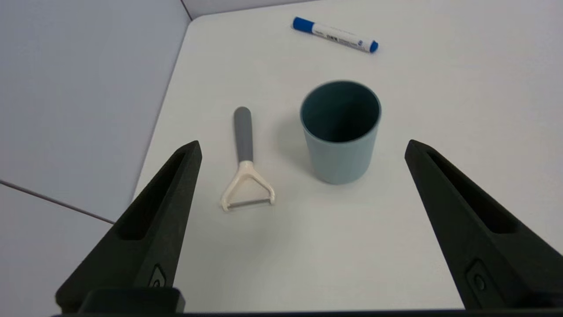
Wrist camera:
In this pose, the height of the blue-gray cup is 4.2 in.
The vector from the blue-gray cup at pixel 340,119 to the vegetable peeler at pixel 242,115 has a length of 5.4 in.
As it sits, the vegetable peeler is 0.9 in tall.
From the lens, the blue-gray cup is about 12.4 in away.
